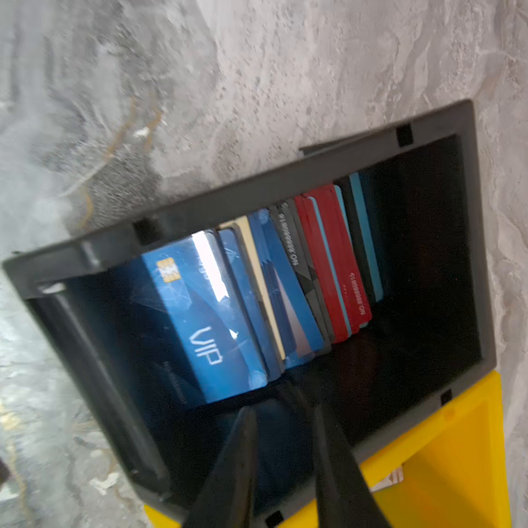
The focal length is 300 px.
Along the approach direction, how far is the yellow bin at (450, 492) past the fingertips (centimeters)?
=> Around 5.1 cm to go.
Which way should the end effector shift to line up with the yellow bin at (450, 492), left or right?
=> Right, that's it.
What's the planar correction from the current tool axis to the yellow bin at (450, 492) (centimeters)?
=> It's 11.5 cm right and 14.1 cm down in the gripper's frame.
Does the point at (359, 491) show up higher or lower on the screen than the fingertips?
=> In the picture, the point at (359, 491) appears lower than the fingertips.
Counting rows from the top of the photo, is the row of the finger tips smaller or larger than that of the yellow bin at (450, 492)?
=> The row number is smaller for the finger tips.
